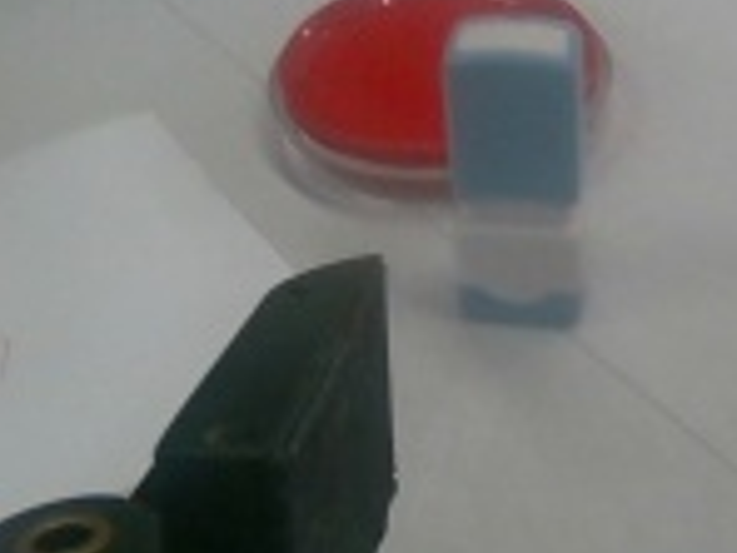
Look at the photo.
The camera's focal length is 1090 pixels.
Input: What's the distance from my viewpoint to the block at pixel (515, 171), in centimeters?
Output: 18.4 centimeters.
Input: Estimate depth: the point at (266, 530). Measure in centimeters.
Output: 7.1 centimeters.
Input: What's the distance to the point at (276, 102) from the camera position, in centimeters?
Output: 25.8 centimeters.
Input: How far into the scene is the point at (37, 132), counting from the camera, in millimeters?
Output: 281 millimeters.
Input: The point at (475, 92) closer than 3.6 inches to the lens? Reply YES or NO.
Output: NO.
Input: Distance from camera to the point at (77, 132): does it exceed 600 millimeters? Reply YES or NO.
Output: NO.
